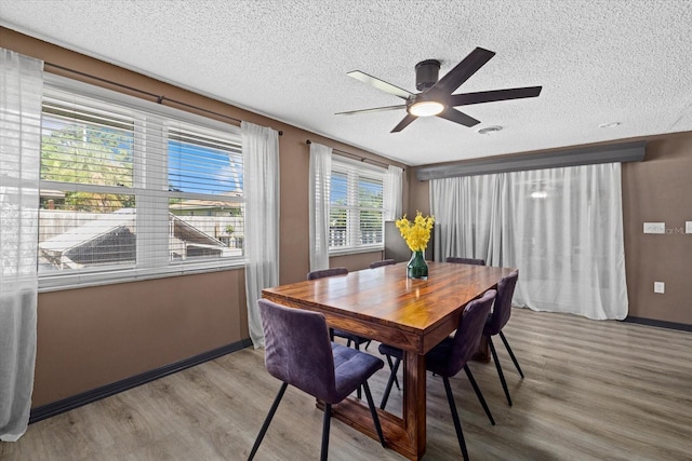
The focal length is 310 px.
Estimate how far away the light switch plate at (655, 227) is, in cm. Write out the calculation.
Endpoints: (643, 228), (665, 228)
Actual size ≈ 27.2 cm
Size in the image = 665 - 643 = 22 px
Depth = focal length * actual size / size in the image = 310 * 27.2 / 22 = 383.3 cm
